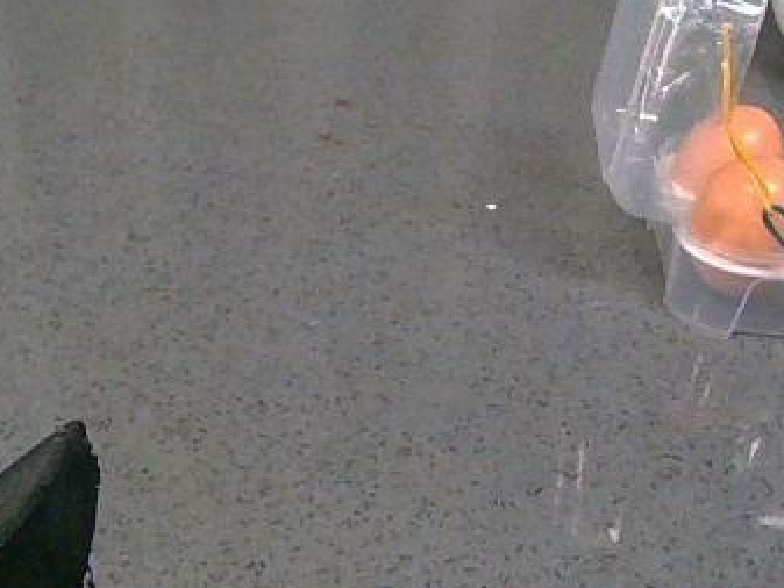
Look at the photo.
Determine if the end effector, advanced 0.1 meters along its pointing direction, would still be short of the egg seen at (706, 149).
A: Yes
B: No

A

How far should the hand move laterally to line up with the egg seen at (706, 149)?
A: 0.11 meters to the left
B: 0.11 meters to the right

B

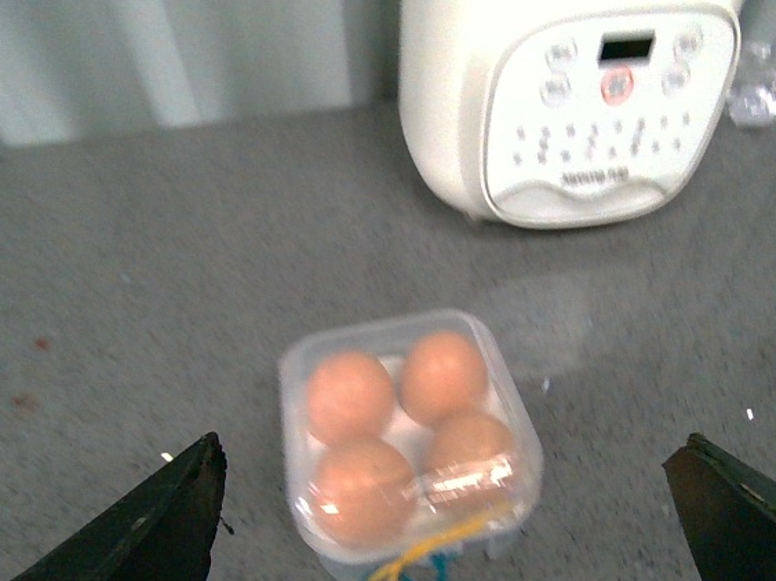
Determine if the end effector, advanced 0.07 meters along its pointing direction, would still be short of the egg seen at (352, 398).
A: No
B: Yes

B

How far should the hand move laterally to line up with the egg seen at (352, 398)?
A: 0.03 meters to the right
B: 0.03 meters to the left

B

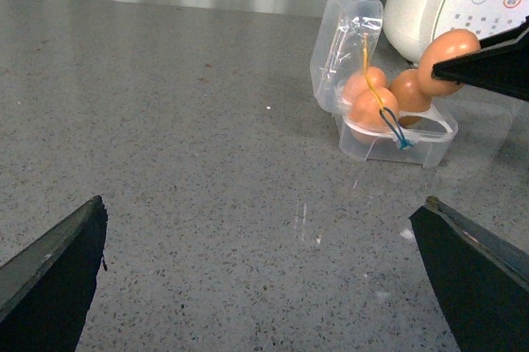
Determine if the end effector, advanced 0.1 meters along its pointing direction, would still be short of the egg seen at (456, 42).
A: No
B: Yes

B

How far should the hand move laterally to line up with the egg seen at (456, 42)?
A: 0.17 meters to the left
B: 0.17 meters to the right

B

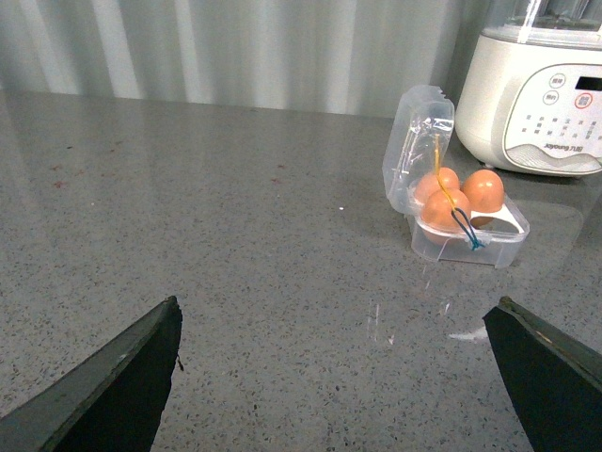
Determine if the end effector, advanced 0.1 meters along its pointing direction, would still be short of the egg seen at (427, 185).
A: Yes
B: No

A

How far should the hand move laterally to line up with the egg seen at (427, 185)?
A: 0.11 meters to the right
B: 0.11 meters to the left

A

